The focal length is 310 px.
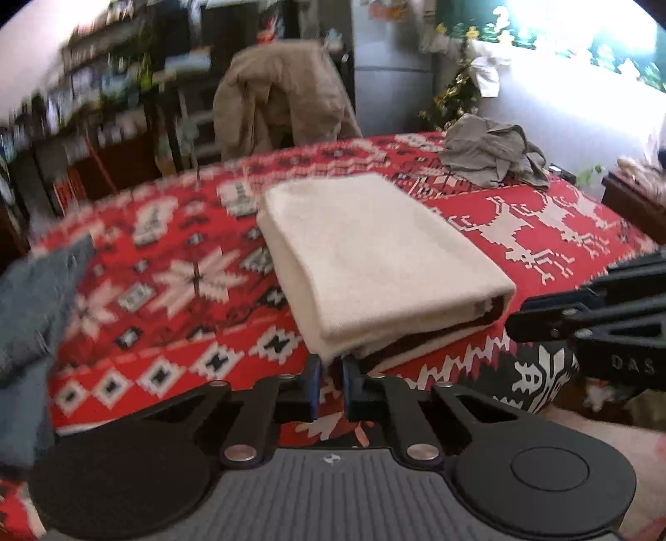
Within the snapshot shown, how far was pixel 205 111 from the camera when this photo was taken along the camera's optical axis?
1.506m

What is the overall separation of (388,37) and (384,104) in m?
0.410

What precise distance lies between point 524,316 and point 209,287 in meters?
0.243

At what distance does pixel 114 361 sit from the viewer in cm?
19.5

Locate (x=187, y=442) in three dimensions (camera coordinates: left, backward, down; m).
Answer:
(0.032, -0.057, 0.034)

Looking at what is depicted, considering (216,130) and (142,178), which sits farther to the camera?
(142,178)

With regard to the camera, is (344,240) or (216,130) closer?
(344,240)

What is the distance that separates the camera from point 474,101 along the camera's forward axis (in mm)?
1251

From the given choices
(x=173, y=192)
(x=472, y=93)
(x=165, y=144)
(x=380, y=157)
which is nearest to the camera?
(x=173, y=192)

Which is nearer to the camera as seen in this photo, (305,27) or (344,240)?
(344,240)

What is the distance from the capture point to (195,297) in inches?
9.77

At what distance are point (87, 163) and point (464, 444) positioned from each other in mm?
1954

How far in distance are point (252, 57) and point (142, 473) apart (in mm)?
1193

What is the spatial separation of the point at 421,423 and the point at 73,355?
0.923 feet

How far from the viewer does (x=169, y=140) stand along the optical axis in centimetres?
126.2

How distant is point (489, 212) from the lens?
340mm

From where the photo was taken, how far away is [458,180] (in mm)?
414

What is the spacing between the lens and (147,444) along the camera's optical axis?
0.178 feet

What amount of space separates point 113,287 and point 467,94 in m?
1.675

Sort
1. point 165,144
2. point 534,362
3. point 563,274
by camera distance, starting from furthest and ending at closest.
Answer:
1. point 165,144
2. point 563,274
3. point 534,362

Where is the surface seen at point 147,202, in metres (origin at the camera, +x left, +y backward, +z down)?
(0.300, -0.421, -0.140)

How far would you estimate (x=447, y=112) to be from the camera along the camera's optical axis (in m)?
1.344

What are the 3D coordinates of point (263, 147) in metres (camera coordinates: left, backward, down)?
(0.272, -1.101, -0.559)
